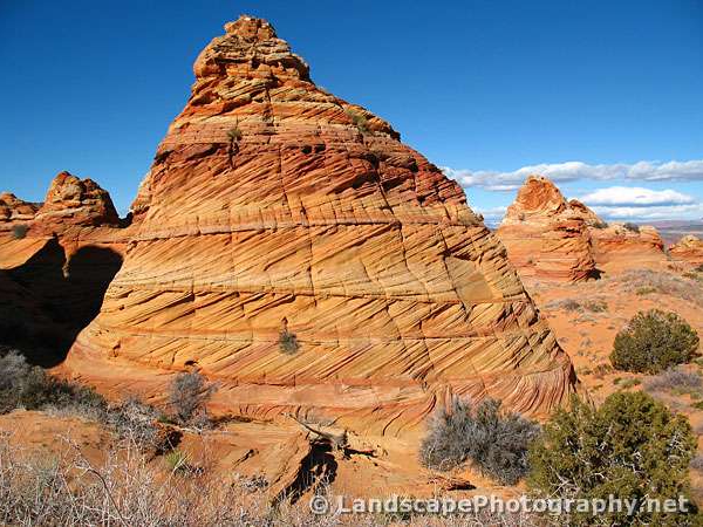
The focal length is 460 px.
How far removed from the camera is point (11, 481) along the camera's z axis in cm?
470

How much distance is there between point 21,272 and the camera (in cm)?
2855

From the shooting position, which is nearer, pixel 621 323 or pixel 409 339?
pixel 409 339

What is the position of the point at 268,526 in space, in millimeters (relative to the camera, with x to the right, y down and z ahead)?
(-912, 2903, 5025)

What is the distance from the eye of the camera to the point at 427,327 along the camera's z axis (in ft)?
48.0

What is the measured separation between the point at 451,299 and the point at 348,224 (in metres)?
4.27

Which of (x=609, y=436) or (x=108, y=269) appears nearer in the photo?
(x=609, y=436)

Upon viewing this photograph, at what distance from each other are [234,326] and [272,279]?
1849 millimetres

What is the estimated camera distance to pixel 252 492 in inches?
259

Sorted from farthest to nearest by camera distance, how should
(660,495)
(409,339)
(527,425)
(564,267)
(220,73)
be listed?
(564,267) > (220,73) > (409,339) > (527,425) > (660,495)

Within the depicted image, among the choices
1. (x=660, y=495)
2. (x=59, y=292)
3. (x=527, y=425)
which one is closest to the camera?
(x=660, y=495)

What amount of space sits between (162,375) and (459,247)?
11.0m

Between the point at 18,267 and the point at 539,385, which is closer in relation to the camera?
the point at 539,385

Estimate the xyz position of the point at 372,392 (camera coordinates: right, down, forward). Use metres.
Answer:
(0.60, 3.80, 13.38)

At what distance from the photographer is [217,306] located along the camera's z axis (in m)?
14.2

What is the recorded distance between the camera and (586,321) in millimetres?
29478

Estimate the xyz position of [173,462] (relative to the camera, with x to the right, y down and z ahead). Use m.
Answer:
(-3.00, 3.35, 7.68)

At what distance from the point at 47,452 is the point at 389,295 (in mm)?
9663

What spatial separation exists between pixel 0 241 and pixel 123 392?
24756mm

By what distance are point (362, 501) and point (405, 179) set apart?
42.2 ft

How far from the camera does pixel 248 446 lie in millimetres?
10213

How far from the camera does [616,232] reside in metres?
51.6

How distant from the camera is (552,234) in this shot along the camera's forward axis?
42956 millimetres
